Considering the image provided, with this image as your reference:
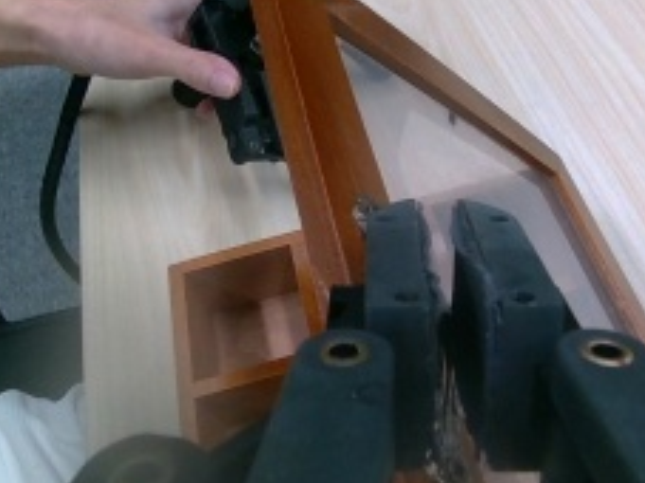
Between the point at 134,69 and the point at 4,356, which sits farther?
the point at 4,356

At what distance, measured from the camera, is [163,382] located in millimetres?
338

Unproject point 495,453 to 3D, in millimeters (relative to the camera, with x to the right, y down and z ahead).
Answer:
(24, 29, 83)

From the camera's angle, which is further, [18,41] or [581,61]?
[581,61]

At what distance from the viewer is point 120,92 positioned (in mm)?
459

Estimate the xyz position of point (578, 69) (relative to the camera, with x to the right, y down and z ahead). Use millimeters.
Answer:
(176, -118, 404)

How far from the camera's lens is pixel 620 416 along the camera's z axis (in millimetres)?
59

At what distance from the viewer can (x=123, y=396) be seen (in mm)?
337

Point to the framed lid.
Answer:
(407, 123)

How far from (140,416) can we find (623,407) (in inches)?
12.02

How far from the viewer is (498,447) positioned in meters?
0.083

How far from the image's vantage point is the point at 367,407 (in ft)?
0.208

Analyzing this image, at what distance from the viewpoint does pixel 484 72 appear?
417 mm

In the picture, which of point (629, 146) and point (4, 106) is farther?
point (4, 106)

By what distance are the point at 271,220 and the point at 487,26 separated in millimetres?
218

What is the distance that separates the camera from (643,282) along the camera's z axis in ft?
1.048

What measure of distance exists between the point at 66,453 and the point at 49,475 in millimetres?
15

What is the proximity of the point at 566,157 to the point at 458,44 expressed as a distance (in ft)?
0.409
